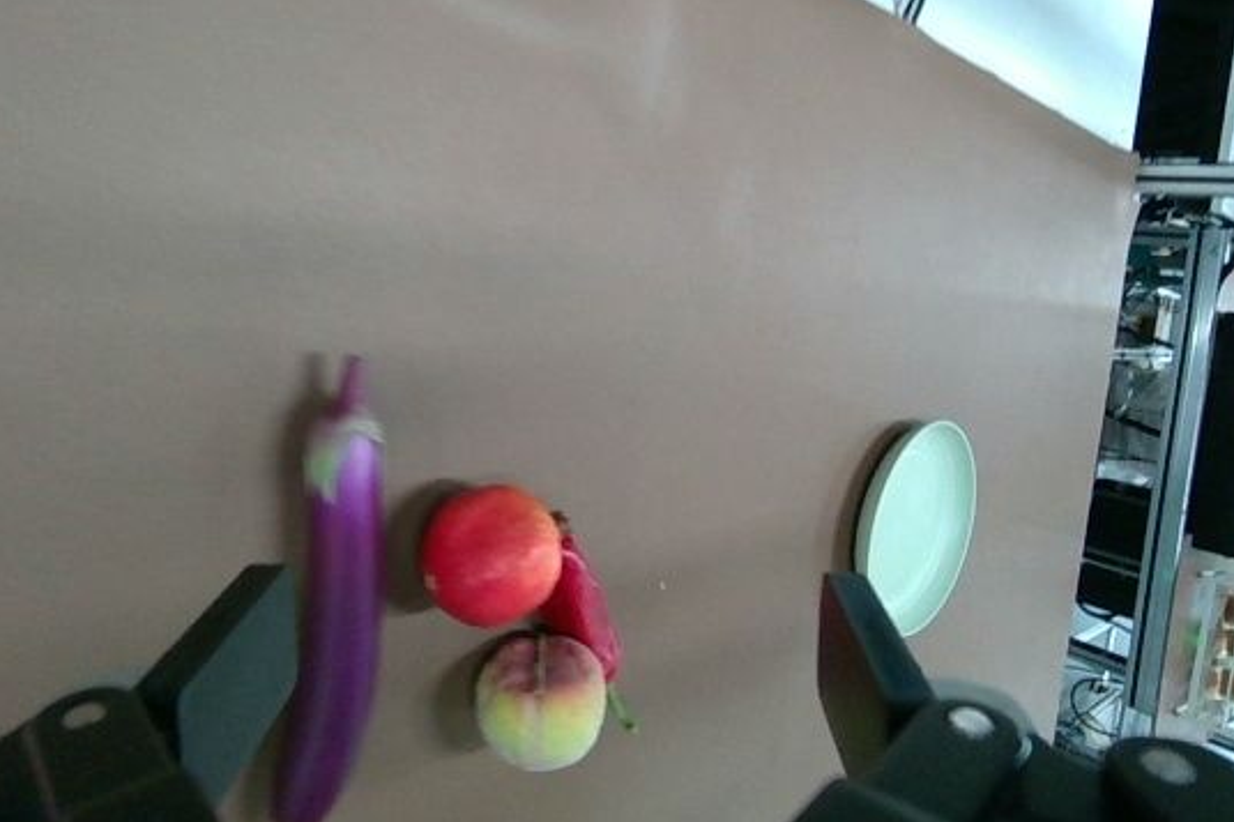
Q: If the apple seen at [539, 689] were moved to the other side of the eggplant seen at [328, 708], which way would it travel in the picture, left or right?
A) right B) left
A: B
Q: With the gripper at the image centre, which of its sides is more likely to bump the eggplant, right or left?
A) right B) left
A: B
